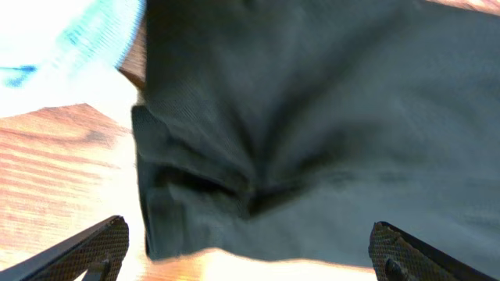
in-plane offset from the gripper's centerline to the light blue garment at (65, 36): 8 centimeters to the left / 6 centimeters up
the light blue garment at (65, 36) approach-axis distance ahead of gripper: 5 centimeters
